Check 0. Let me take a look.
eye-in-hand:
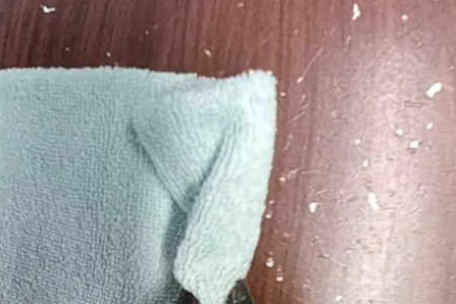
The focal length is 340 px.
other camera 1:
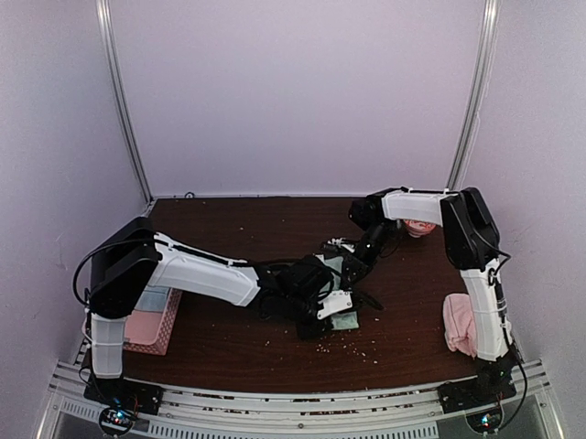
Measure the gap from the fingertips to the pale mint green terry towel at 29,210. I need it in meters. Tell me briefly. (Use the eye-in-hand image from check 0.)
Distance is 0.071m.
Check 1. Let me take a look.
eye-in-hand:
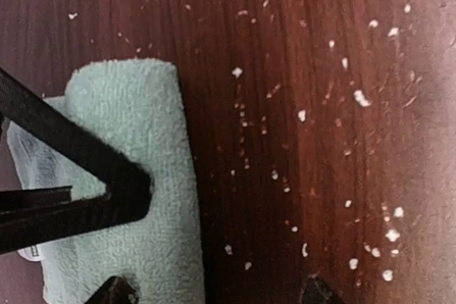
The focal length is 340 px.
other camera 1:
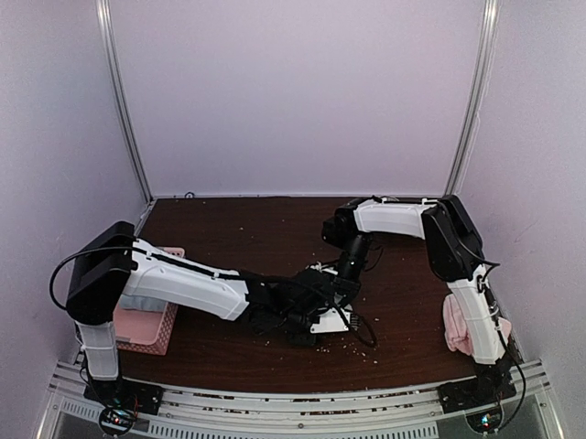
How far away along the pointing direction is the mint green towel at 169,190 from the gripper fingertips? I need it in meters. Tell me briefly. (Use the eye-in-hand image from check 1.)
0.031m.
